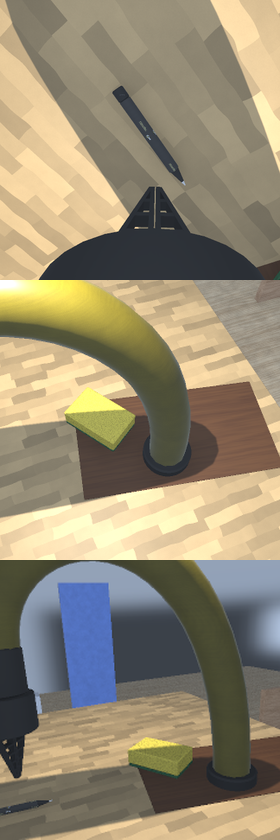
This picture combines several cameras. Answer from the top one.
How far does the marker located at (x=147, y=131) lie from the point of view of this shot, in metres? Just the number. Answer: 0.187
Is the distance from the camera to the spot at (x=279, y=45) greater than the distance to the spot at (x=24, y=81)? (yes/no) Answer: no
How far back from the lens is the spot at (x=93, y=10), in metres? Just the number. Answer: 0.167
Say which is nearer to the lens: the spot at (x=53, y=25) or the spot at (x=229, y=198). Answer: spot at (x=53, y=25)
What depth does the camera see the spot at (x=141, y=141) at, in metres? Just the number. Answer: 0.203
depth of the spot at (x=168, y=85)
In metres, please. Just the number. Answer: 0.182
